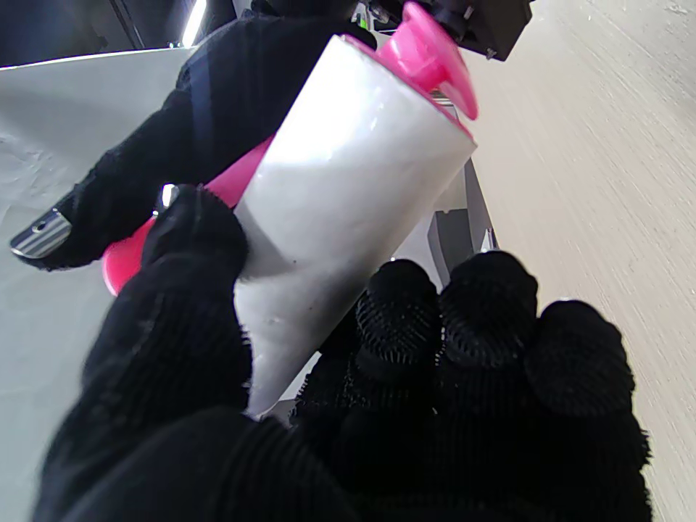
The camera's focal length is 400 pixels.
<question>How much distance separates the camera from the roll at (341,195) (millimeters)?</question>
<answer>roughly 95 mm</answer>
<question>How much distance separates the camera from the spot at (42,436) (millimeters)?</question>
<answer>roughly 494 mm</answer>
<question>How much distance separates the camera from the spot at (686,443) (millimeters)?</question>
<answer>roughly 252 mm</answer>
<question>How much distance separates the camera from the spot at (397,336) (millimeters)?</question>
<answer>roughly 95 mm</answer>
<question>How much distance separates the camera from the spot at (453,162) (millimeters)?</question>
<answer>roughly 93 mm</answer>
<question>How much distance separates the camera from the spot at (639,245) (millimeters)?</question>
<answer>roughly 291 mm</answer>
